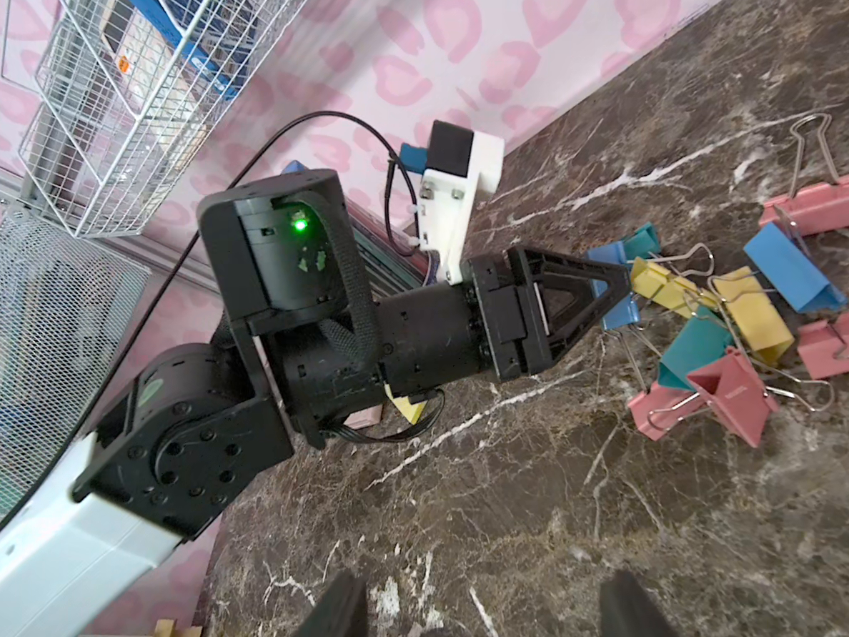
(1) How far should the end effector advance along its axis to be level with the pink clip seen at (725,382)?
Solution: 13.9 cm ahead.
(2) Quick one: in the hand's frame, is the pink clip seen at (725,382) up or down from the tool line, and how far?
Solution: The TCP, moving up or down in the gripper's own frame to center on the pink clip seen at (725,382), needs to go 4.0 cm down.
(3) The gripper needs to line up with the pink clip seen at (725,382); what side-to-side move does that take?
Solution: Roughly 12.2 cm right for the pink clip seen at (725,382).
